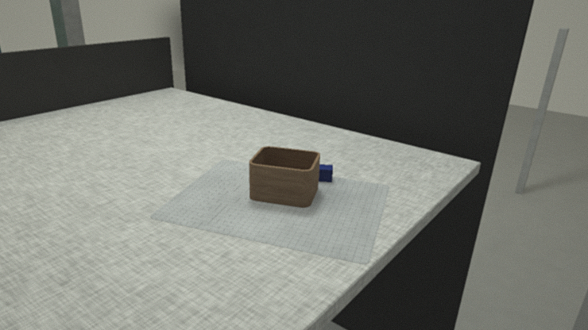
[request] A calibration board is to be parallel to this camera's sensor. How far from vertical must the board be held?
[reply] Approximately 23°
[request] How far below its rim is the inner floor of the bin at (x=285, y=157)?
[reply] Approximately 68 mm
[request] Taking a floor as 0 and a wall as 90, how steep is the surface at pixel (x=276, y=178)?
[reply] Approximately 90°
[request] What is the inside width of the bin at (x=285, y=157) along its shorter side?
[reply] Approximately 93 mm
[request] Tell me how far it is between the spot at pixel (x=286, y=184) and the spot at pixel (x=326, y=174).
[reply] Approximately 136 mm
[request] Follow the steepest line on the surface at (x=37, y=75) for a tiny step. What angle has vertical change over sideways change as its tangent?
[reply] Approximately 90°
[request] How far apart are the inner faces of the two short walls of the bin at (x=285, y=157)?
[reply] Approximately 110 mm
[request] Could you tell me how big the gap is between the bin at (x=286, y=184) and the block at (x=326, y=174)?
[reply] Approximately 19 mm
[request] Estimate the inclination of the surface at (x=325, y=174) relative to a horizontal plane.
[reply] Approximately 90°
